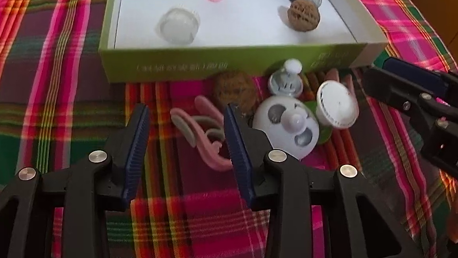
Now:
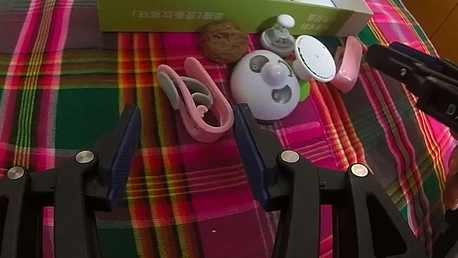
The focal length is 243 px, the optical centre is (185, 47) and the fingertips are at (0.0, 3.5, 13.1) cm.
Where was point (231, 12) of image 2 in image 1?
[236, 60]
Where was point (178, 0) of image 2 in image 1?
[180, 54]
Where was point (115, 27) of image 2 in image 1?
[123, 79]
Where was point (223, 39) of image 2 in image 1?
[234, 95]
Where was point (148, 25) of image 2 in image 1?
[154, 76]
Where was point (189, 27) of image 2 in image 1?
[196, 76]
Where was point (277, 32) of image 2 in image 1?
[285, 77]
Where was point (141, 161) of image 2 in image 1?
[146, 209]
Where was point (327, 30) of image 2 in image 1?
[339, 64]
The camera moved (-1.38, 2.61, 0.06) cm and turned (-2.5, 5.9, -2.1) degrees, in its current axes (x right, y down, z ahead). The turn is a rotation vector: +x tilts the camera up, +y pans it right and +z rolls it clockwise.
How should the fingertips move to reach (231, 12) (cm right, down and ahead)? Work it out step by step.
Match in image 1: (236, 60)
Lens distortion: small
With the camera's turn undone = (236, 60) rotated by (2.5, -5.9, 2.1) degrees = (210, 51)
Disparity in y = 51 − 12 = 39 px
Pixels from centre = 51 − 47 = 4 px
Depth = (focal length × move down − pixels from centre × move ahead) ÷ disparity = (243 × 2.61 − 4 × 0.06) ÷ 39 = (634.23 − 0.24) ÷ 39 = 633.99 ÷ 39 = 16.3 cm
Right of the camera = (x − centre x) × depth ÷ focal length = (231 − 185) × 16.3 ÷ 243 = 3.1 cm
Down from the camera = (y − centre y) × depth ÷ focal length = (12 − 47) × 16.3 ÷ 243 = -2.3 cm
From the fingertips = (right, down, depth) − fingertips = (3.1, -2.3, 16.3) − (0.0, 3.5, 13.1) = (3.1, -5.8, 3.2) cm
Between the fingers? no
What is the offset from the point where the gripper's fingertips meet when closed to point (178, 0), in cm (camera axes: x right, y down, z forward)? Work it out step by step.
Match in image 1: (180, 54)
Lens distortion: small
With the camera's turn undone = (180, 54) rotated by (2.5, -5.9, 2.1) degrees = (155, 43)
Disparity in y = 43 − 0 = 43 px
Pixels from centre = 43 − 47 = -4 px
Depth = (focal length × move down − pixels from centre × move ahead) ÷ disparity = (243 × 2.61 − (-4) × 0.06) ÷ 43 = (634.23 − (-0.24)) ÷ 43 = 634.47 ÷ 43 = 14.8 cm
Right of the camera = (x − centre x) × depth ÷ focal length = (178 − 185) × 14.8 ÷ 243 = -0.4 cm
Down from the camera = (y − centre y) × depth ÷ focal length = (0 − 47) × 14.8 ÷ 243 = -2.9 cm
From the fingertips = (right, down, depth) − fingertips = (-0.4, -2.9, 14.8) − (0.0, 3.5, 13.1) = (-0.4, -6.4, 1.7) cm
Between the fingers? no
